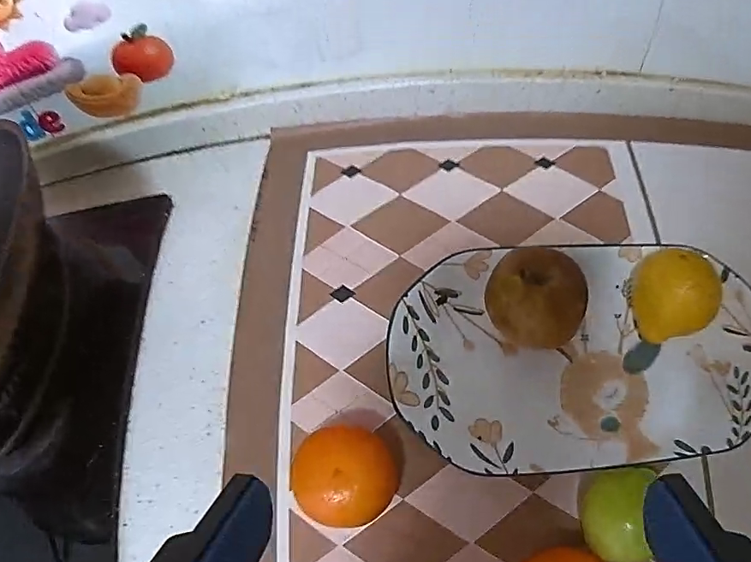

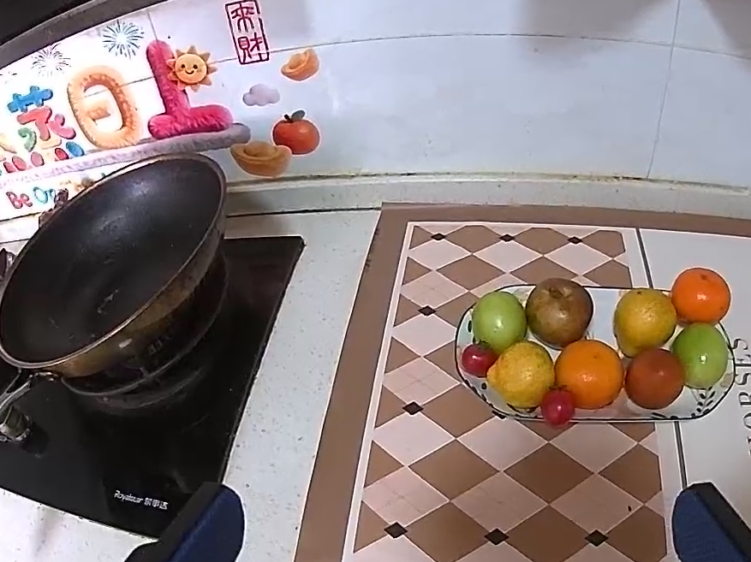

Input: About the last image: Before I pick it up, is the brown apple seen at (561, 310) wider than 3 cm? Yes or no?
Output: yes
